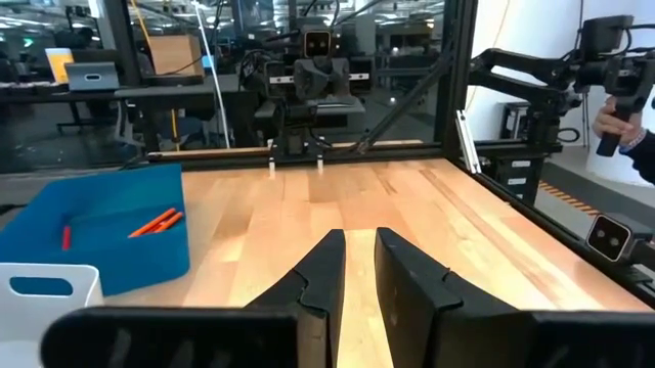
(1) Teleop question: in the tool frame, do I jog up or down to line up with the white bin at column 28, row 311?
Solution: It's down.
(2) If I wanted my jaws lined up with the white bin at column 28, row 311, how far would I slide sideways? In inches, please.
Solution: It's 11.6 inches left.
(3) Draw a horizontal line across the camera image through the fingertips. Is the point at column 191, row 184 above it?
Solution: Yes.
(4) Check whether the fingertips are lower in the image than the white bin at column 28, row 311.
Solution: No.
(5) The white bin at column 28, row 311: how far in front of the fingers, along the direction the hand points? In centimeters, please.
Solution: The white bin at column 28, row 311 is 15.2 centimeters ahead.
